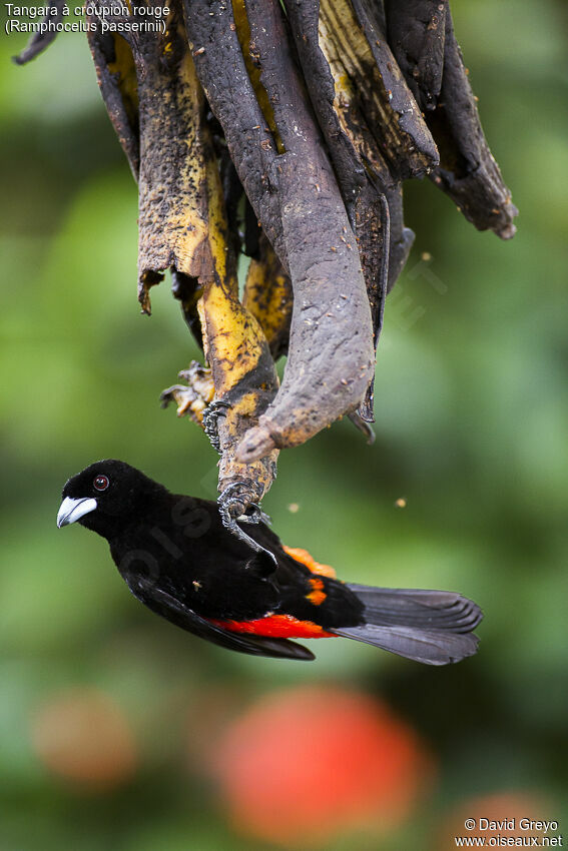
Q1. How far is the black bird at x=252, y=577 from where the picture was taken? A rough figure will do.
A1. 43 centimetres

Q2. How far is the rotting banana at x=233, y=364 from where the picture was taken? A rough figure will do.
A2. 40 centimetres

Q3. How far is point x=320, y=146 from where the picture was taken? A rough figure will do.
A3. 39 centimetres

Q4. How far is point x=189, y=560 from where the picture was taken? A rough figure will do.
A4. 45 centimetres

